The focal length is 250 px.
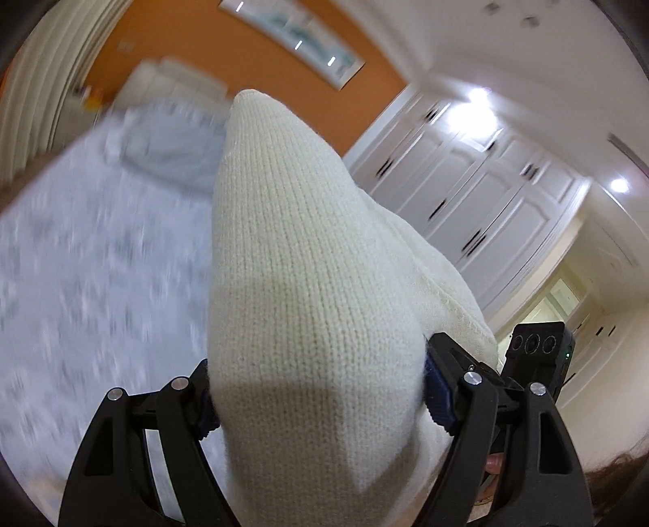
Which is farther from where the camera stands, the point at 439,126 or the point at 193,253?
the point at 439,126

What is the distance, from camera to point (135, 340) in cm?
42.0

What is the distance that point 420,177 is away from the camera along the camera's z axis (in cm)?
212.1

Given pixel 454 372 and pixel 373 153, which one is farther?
pixel 373 153

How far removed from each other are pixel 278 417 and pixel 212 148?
1583 mm

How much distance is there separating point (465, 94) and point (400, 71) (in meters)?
0.755

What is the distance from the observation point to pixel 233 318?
2.98 inches

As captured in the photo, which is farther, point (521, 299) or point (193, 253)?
point (521, 299)

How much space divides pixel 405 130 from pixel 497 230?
1464mm

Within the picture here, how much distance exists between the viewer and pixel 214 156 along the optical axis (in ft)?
4.109

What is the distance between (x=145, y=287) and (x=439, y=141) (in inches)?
98.41

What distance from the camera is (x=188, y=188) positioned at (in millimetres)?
1006

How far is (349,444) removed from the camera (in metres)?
0.064

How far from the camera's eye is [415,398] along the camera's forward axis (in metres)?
0.079

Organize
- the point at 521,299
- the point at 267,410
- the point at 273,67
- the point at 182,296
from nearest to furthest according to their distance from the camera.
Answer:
the point at 267,410
the point at 182,296
the point at 521,299
the point at 273,67

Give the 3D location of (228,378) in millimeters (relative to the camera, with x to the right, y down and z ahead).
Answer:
(-30, 35, 68)

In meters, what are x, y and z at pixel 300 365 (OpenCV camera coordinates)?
(-0.007, 0.029, 0.068)

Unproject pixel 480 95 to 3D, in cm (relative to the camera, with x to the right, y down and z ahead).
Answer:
(144.3, -155.6, 157.1)

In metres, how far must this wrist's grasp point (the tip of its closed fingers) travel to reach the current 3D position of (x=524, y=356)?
0.182

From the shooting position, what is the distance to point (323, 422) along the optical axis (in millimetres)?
65

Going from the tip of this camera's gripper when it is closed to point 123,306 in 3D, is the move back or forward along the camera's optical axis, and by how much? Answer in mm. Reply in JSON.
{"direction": "forward", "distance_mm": 320}

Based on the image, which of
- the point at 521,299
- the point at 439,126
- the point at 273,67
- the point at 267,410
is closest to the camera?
the point at 267,410

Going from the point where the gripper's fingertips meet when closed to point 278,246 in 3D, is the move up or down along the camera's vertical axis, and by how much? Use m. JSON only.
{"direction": "up", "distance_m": 0.041}

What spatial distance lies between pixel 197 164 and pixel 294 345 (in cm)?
131.4

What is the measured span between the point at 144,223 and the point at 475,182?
221.5 centimetres

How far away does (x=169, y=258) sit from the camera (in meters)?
0.679

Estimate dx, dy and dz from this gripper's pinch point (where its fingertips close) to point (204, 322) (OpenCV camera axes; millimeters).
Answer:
(-321, 123, 477)
